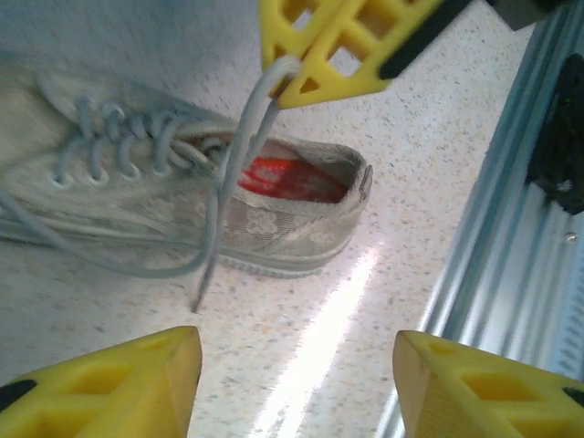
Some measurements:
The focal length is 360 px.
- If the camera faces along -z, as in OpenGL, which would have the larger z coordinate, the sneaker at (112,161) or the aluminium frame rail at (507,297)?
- the sneaker
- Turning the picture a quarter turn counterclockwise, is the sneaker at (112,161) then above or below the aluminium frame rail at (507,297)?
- below
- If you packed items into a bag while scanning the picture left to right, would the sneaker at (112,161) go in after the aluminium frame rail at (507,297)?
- no
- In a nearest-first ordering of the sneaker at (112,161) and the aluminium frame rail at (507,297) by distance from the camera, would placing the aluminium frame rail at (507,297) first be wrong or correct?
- wrong
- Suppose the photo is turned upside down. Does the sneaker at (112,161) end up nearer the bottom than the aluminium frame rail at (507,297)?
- yes
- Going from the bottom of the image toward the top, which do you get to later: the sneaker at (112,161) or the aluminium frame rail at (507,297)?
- the sneaker
